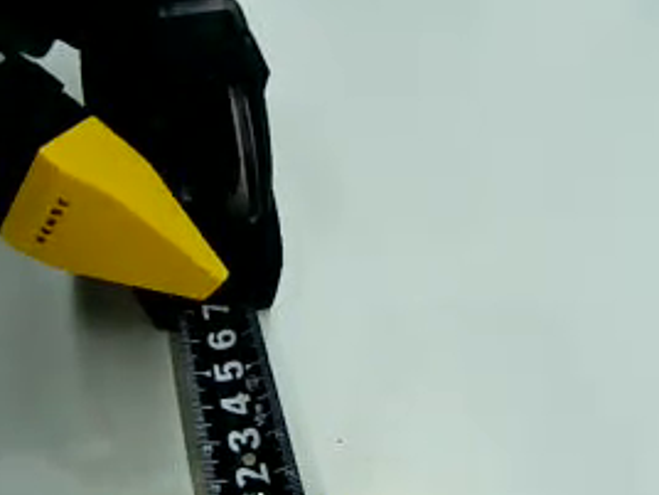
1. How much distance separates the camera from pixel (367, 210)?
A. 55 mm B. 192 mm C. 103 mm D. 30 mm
B
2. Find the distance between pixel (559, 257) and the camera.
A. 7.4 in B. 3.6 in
A
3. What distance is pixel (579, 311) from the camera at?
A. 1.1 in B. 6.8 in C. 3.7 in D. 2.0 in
B
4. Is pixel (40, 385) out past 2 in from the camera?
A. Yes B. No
A
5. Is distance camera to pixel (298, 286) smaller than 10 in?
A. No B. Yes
B
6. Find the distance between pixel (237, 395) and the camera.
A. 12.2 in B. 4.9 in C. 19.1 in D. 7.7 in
B
